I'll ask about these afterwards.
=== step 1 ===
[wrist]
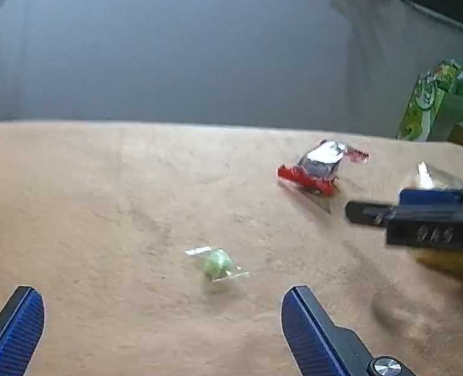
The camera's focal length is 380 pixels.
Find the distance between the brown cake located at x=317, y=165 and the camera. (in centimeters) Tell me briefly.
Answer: That's 31.8 centimetres.
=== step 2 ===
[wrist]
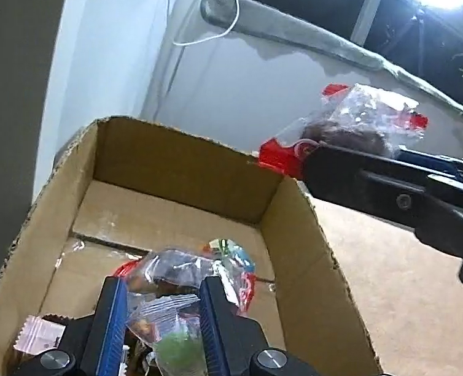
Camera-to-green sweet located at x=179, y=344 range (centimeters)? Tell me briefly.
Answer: I'd estimate 11.6 centimetres.
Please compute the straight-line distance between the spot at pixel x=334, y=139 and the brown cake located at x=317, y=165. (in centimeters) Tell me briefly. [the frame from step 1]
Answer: Looks like 14.2 centimetres.
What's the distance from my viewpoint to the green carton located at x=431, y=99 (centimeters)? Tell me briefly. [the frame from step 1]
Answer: I'd say 94.7 centimetres.
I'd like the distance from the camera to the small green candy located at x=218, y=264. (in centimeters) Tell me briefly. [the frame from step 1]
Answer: 23.0 centimetres, roughly.
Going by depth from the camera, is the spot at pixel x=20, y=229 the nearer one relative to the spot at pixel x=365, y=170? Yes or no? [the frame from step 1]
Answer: Yes.
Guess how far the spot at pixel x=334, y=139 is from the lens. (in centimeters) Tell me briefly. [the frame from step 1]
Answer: About 44.5 centimetres.
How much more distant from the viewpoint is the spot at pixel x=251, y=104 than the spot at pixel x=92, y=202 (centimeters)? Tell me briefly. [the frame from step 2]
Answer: The spot at pixel x=251, y=104 is 54.8 centimetres farther back.
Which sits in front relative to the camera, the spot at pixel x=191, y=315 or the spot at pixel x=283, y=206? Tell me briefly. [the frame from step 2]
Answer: The nearer one is the spot at pixel x=191, y=315.
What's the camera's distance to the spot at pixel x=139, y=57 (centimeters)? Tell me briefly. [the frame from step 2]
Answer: The spot at pixel x=139, y=57 sits about 46.6 centimetres away.
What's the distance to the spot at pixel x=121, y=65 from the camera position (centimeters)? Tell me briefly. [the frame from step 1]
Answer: The spot at pixel x=121, y=65 sits about 72.7 centimetres away.
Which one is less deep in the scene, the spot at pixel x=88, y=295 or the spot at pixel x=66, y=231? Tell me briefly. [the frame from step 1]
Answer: The spot at pixel x=88, y=295 is nearer the lens.
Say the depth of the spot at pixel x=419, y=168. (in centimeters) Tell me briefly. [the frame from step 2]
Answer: Approximately 11.0 centimetres.
